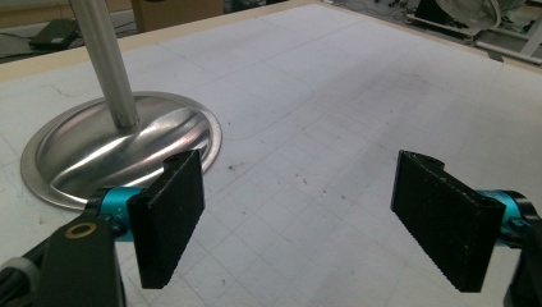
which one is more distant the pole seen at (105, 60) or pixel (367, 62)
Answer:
pixel (367, 62)
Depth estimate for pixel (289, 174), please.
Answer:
21.9 cm
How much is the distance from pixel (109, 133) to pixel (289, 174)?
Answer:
14.4 cm
